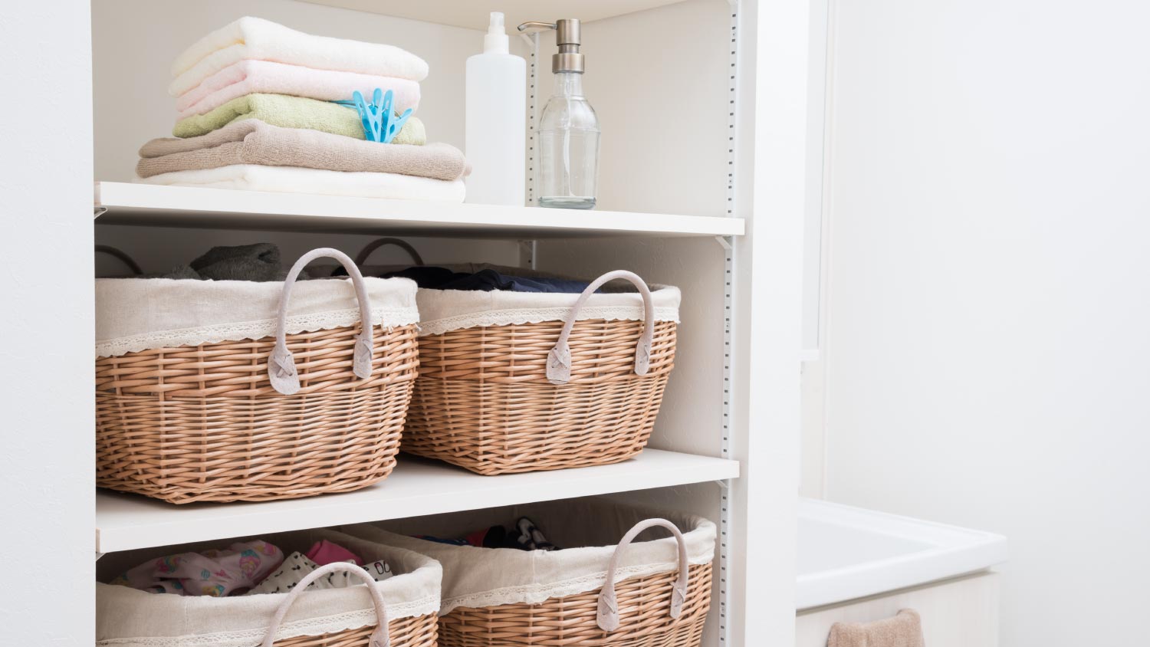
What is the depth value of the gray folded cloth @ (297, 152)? 133 centimetres
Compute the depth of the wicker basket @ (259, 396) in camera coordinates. 130 centimetres
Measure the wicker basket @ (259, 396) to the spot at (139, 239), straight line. 38 centimetres
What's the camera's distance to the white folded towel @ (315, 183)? 134 centimetres
